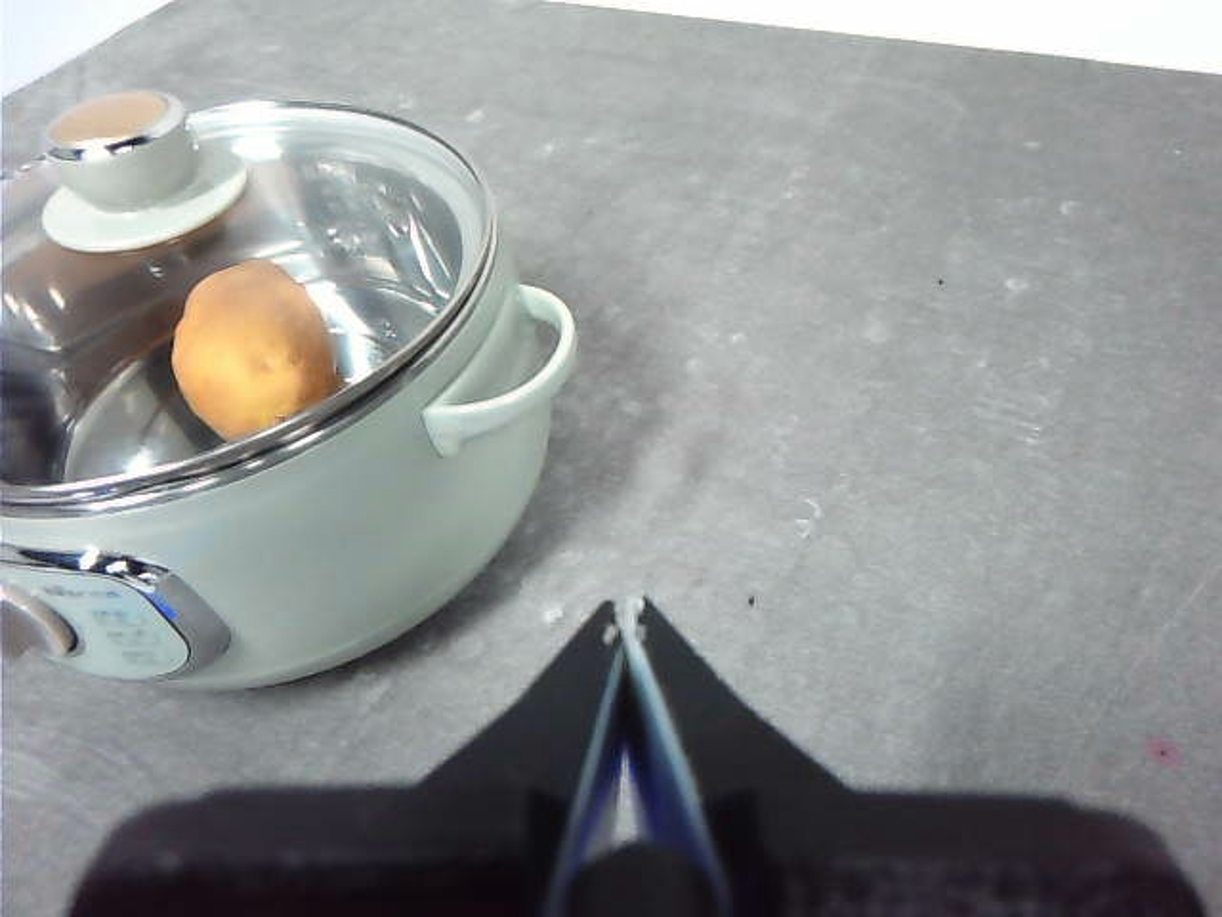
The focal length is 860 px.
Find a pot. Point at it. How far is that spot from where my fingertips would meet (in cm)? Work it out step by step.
Where the fingertips would meet: at (625, 622), depth ≈ 13.4 cm
Pot: at (176, 554), depth ≈ 27.4 cm
Ahead = object depth − fingertip depth = 27.4 − 13.4 = 14.0 cm
Right of the fingertips ≈ -14.2 cm
Down from the fingertips ≈ 0.5 cm
Distance = √(ahead² + right² + down²) = √(14.0² + (-14.2)² + 0.5²) = 19.9 cm
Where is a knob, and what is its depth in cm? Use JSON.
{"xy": [31, 625], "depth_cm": 28.4}
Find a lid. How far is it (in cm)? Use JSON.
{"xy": [146, 199], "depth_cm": 29.7}
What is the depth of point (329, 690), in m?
0.360
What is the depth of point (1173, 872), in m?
0.054
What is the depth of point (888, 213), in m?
0.534
